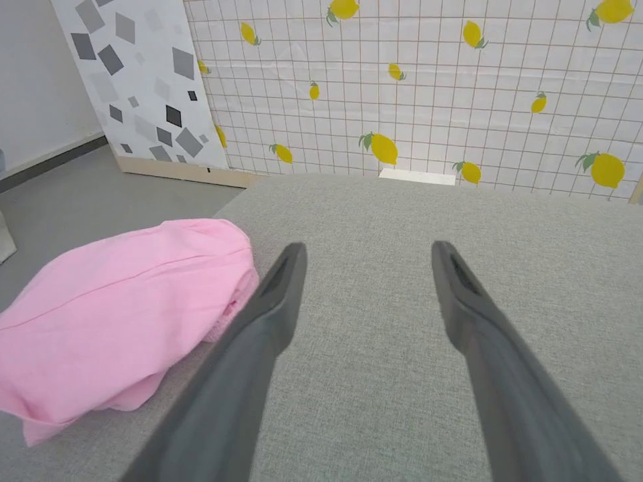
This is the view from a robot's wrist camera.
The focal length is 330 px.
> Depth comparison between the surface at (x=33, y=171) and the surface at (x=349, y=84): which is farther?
the surface at (x=33, y=171)
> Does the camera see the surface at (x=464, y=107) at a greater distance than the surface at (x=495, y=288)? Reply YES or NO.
YES
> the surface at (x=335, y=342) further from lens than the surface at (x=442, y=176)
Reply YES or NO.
NO
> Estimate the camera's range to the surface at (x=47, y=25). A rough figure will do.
136 cm
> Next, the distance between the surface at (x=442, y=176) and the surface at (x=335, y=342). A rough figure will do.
79 cm
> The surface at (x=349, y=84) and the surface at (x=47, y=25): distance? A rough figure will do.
137 cm
